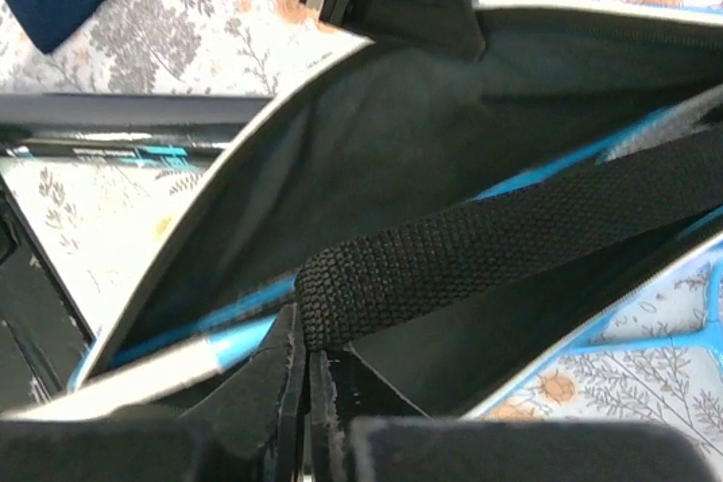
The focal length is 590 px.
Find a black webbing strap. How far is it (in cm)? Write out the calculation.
Position in the image: (409, 269)
Opposite edges: (580, 170), (607, 246)
Size in the image = sqrt((607 - 580)^2 + (246 - 170)^2) = 81 px
Real size ≈ 1.9 cm
Depth = focal length * real size / size in the image = 590 * 1.9 / 81 = 13.8 cm
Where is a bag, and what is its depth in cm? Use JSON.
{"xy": [591, 186], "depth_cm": 13.7}
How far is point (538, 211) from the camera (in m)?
0.133
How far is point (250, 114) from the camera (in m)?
0.435
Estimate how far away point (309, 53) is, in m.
0.517
